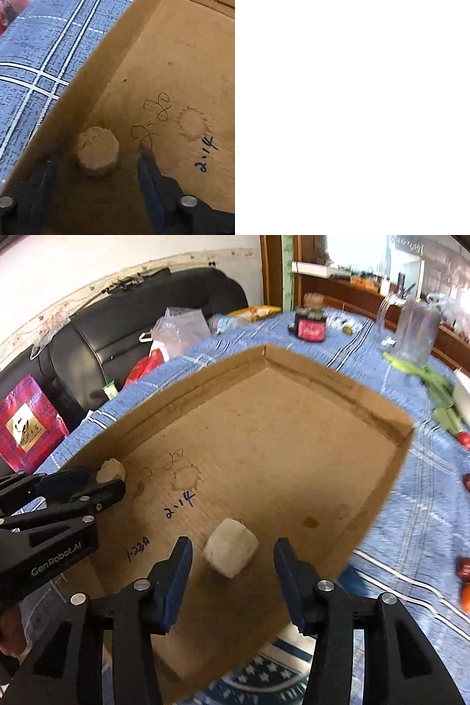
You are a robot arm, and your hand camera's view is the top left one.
The 3D distance between the round pale chunk at column 97, row 152 and the cardboard tray at column 207, row 44 comes to sixteen centimetres.
The round pale chunk at column 97, row 152 has a width of three centimetres.
Measured from the camera, the farther of the round pale chunk at column 97, row 152 and the cardboard tray at column 207, row 44 is the cardboard tray.
